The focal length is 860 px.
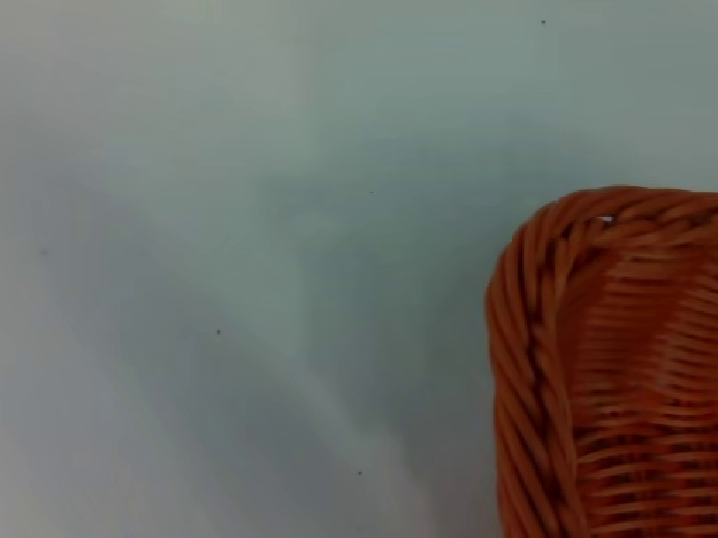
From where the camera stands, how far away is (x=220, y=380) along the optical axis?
26.6 centimetres

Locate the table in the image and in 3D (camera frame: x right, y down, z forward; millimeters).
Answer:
(209, 209), at (-50, -20, 284)

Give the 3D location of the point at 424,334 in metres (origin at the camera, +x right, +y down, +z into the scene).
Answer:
(0.021, 0.021, 0.276)

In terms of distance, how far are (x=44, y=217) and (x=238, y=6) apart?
10.6 cm

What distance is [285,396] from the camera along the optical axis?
26.4 cm

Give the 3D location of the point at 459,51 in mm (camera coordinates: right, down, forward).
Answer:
(37, -81, 320)

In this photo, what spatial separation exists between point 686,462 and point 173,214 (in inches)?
7.28

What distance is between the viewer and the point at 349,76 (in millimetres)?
311

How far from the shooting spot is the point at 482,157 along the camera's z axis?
0.994 feet

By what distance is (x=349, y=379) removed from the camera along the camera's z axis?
268 millimetres

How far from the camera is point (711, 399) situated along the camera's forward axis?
0.921ft

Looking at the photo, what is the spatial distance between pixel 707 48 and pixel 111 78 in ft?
0.73

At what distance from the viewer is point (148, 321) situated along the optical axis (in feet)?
0.89

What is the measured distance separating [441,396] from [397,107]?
106 mm

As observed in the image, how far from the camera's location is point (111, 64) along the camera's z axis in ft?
0.99
